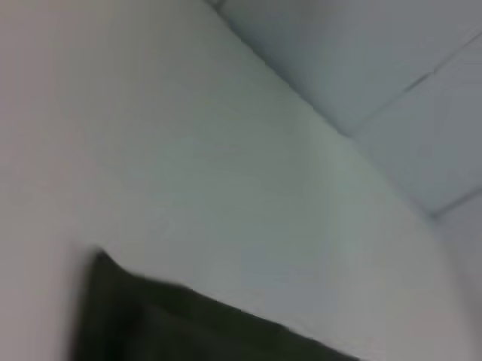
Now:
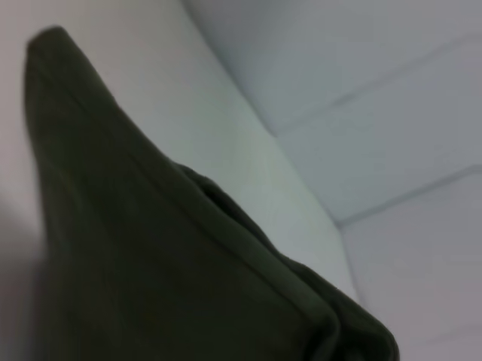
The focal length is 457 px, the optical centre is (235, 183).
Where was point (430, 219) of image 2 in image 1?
out of view
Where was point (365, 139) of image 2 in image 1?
[468, 128]
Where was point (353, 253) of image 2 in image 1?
[476, 253]
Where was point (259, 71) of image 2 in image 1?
[337, 80]
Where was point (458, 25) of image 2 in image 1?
out of view
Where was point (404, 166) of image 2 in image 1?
out of view
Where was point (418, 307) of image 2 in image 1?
out of view
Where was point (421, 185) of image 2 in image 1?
out of view
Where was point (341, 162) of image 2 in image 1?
[445, 157]
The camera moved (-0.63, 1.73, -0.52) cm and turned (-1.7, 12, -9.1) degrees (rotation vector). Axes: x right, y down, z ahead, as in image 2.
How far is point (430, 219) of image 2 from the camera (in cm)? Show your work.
In image 1: out of view, so can't triangulate
Depth by eye ~ 107.7 cm
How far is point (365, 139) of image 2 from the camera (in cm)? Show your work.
In image 1: (468, 128)
Lens distortion: small
With the camera's turn undone = (468, 128) rotated by (1.7, -12, 9.1) degrees = (365, 147)
Disparity in y = 147 - 139 = 8 px, too small to triangulate
Depth by eye ~ 106.0 cm
